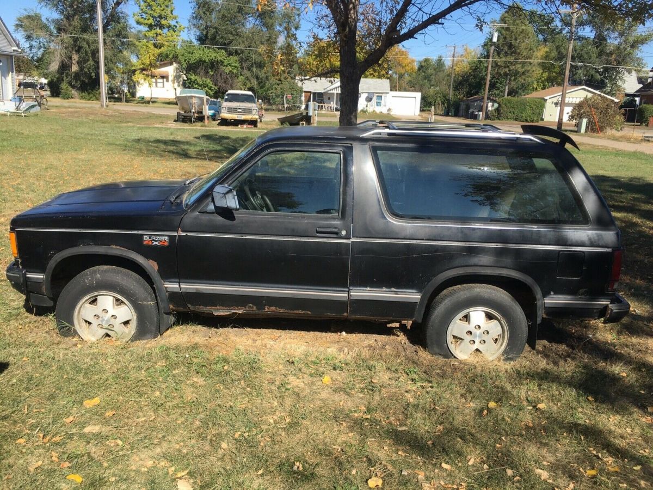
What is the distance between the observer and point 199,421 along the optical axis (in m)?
3.40

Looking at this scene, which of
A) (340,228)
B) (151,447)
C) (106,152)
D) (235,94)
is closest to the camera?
(151,447)

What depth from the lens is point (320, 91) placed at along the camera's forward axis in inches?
2579

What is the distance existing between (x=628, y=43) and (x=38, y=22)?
64.8 meters

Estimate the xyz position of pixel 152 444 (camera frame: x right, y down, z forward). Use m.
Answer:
(-1.04, 1.19, 3.17)

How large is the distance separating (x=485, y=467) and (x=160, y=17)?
6628 centimetres

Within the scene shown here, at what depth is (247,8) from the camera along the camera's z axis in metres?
55.1

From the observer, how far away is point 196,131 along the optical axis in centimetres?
2559

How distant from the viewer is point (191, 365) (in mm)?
4039

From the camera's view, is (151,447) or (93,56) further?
(93,56)

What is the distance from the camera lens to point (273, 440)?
3.26 metres

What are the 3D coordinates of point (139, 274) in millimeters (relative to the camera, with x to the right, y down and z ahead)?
(-1515, 240, 4320)

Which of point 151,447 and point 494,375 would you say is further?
point 494,375

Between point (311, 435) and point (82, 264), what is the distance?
243 cm

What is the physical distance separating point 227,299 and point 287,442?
1336mm

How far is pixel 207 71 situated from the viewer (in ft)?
183

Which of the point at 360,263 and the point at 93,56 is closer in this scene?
the point at 360,263

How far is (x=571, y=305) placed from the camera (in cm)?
404

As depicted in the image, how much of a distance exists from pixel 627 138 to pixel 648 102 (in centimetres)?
3572

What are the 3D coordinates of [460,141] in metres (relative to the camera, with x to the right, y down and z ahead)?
(1.04, -0.80, 4.12)

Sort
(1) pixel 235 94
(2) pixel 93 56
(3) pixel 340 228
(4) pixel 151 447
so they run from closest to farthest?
(4) pixel 151 447, (3) pixel 340 228, (1) pixel 235 94, (2) pixel 93 56

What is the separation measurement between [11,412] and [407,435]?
8.26 ft

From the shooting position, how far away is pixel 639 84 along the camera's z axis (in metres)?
75.6
